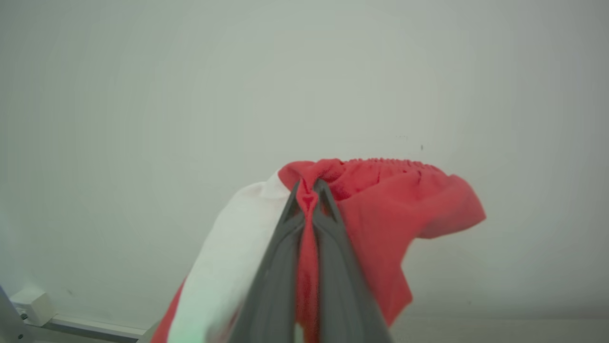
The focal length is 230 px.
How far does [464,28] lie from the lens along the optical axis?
33.4 centimetres

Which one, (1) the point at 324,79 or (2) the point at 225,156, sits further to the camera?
(2) the point at 225,156

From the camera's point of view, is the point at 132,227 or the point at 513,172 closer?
the point at 513,172

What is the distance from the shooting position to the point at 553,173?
1.229ft

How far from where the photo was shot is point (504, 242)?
419 millimetres

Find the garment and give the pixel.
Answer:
(390,209)

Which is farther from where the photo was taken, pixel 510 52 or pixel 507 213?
pixel 507 213

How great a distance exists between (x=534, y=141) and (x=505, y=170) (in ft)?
0.209

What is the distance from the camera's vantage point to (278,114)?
0.394 metres

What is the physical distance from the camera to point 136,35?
1.240 ft

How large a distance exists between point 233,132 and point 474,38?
1.366 feet

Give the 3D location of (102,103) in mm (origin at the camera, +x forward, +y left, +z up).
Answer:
(414, 378, 147)

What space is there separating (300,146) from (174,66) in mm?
255

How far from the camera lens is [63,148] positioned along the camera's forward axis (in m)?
0.448

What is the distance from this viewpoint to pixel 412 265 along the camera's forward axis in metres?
0.449

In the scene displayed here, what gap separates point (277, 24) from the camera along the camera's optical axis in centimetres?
35.7

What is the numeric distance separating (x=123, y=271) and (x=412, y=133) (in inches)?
27.12

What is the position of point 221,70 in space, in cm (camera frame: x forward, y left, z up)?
(38.2, 14.0, 18.8)
